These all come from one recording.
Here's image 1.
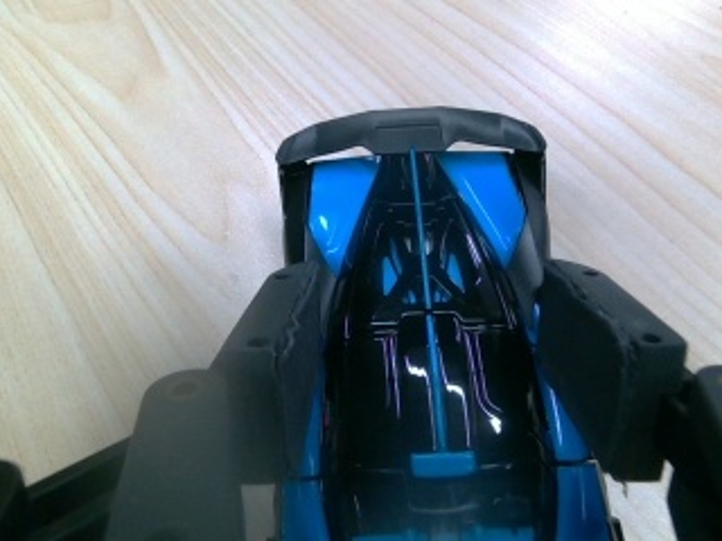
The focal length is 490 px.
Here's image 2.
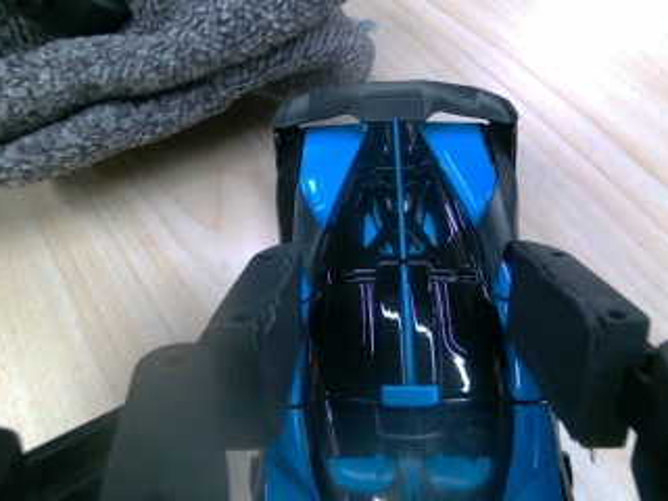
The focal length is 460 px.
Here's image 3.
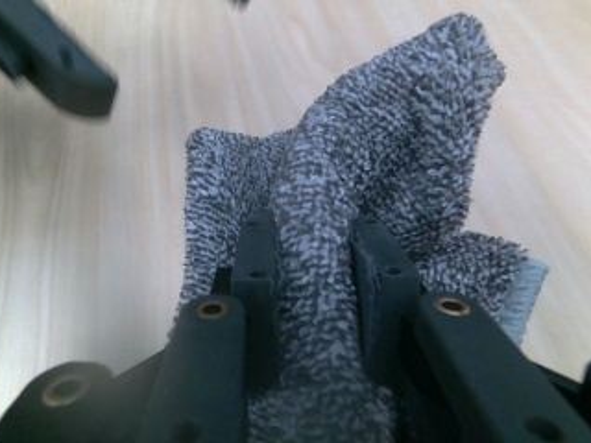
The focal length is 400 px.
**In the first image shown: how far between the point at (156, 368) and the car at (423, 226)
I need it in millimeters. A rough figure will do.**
About 85 millimeters, straight-line.

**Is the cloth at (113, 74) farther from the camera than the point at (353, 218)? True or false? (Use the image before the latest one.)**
True

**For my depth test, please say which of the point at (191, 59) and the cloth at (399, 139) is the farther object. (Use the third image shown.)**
I'd go with the point at (191, 59).

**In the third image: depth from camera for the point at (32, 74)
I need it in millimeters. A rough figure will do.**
It's roughly 98 millimeters from the lens.

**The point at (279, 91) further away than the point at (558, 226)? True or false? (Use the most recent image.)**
True

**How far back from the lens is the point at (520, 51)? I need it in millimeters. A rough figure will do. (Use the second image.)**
181 millimeters.

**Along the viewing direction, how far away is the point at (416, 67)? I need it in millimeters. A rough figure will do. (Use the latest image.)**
92 millimeters, roughly.

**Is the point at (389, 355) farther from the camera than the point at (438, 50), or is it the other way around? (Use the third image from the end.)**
Looks like the point at (438, 50).

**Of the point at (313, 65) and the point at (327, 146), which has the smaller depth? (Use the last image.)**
The point at (327, 146) is the nearer one.

